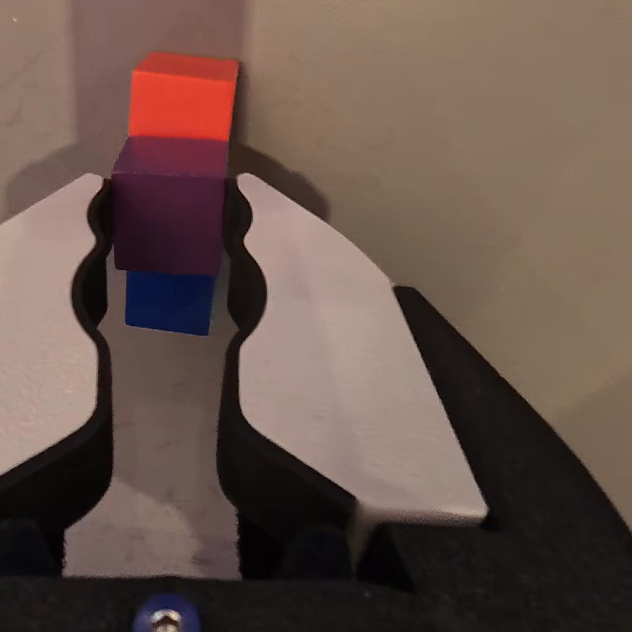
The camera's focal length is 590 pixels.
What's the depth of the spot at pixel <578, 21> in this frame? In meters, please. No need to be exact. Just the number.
0.16
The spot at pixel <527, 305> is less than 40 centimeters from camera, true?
Yes
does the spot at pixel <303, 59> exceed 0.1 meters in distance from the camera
Yes
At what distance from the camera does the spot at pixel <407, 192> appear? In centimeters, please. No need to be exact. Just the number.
18
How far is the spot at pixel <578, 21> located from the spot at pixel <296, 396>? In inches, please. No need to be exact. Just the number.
5
